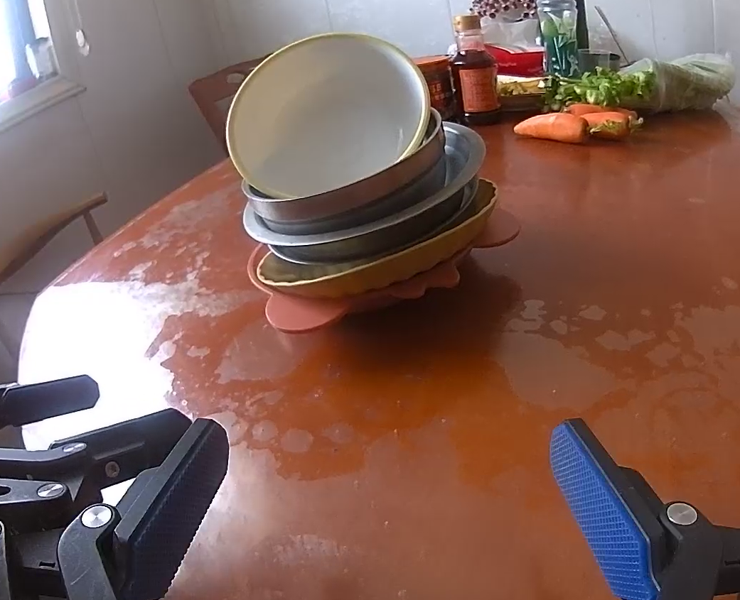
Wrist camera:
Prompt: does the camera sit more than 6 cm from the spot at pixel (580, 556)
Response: Yes

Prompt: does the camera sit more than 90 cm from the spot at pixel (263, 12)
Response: Yes

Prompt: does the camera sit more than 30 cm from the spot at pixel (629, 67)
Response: Yes

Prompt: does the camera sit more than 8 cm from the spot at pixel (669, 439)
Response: Yes

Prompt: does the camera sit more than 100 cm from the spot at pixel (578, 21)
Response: No

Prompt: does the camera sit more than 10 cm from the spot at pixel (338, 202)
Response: Yes

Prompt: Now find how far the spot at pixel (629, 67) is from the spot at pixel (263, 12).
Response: They're about 129.5 cm apart.

